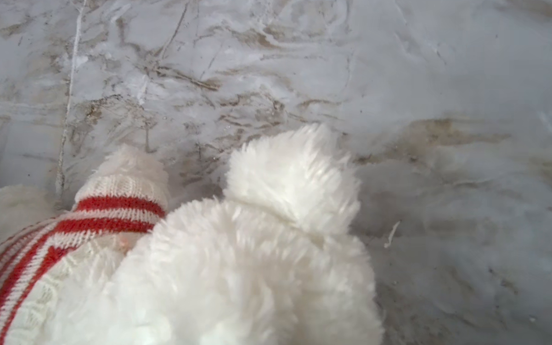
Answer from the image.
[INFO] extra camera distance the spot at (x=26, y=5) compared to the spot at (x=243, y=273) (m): 0.324
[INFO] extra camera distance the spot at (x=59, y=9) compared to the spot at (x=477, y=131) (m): 0.155
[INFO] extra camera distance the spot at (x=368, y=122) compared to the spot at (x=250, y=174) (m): 0.127
